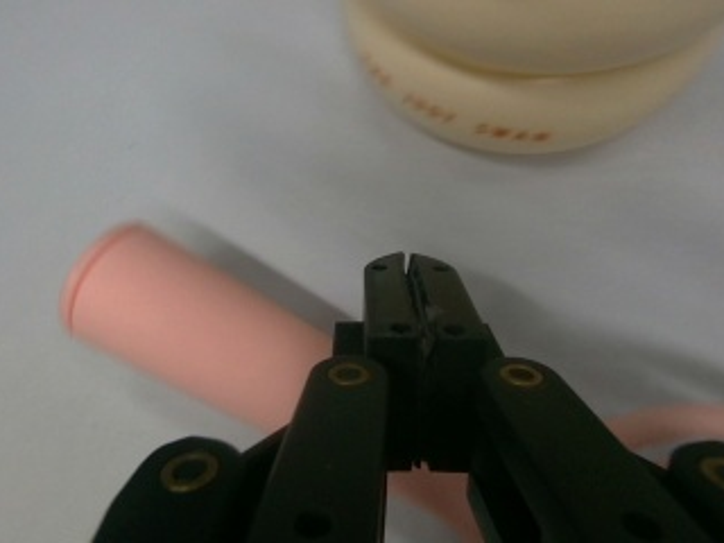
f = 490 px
> How far back from the lens is pixel (222, 98)?
About 0.155 meters
> How far off is pixel (342, 173) from pixel (64, 256)?
About 0.086 meters
> Tell me how far into the scene pixel (59, 385) sits, measured from the camera.
About 0.132 meters
> Which is further off, pixel (342, 173) or pixel (639, 53)?
Pixel (342, 173)
